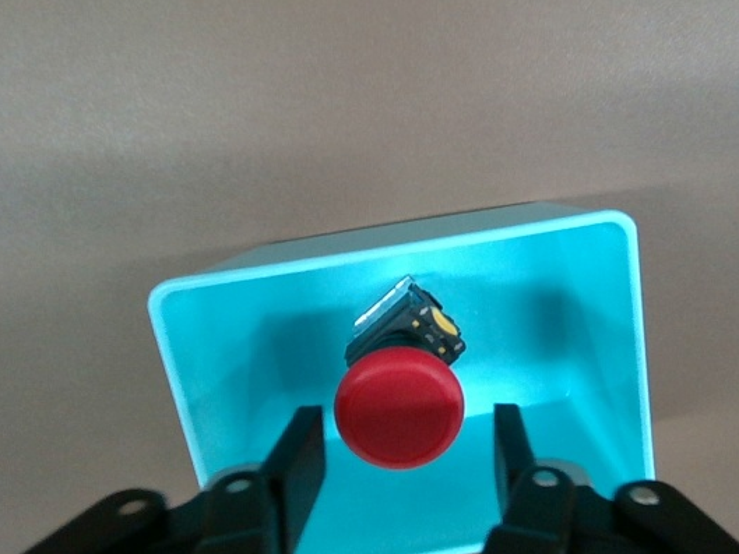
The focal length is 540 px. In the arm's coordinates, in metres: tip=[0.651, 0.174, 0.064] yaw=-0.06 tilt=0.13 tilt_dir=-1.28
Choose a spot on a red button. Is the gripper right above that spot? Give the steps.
Red button: at (398, 413)
Where the gripper would land: (409, 433)
Offset right in the image ~ -0.003 m
Offset up in the image ~ 0.010 m
Image right, in the arm's axes = (cos(yaw), sin(yaw)) = (cos(-0.06), sin(-0.06)) = (0.998, -0.060)
Image up, in the arm's axes = (-sin(yaw), cos(yaw)) = (0.060, 0.998)
Move = offset right * image right + offset up * image up = -0.003 * (0.998, -0.060) + 0.010 * (0.060, 0.998) = (-0.002, 0.010) m
Target = tip + move = (0.651, 0.174) + (-0.002, 0.010) = (0.649, 0.184) m
Length of the move = sqrt((-0.002)**2 + 0.010**2) = 0.010 m
Lined up (within 0.02 m)? 0.010 < 0.02, so yes
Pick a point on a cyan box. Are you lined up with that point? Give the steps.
Cyan box: at (605, 337)
Where the gripper would land: (409, 433)
Offset right in the image ~ 0.070 m
Offset up in the image ~ 0.016 m
Image right, in the arm's axes = (cos(yaw), sin(yaw)) = (cos(-0.06), sin(-0.06)) = (0.998, -0.060)
Image up, in the arm's axes = (-sin(yaw), cos(yaw)) = (0.060, 0.998)
Move = offset right * image right + offset up * image up = 0.070 * (0.998, -0.060) + 0.016 * (0.060, 0.998) = (0.071, 0.012) m
Target = tip + move = (0.651, 0.174) + (0.071, 0.012) = (0.722, 0.186) m
Length of the move = sqrt(0.071**2 + 0.012**2) = 0.072 m
Lined up (within 0.02 m)? 0.072 >= 0.02, so no
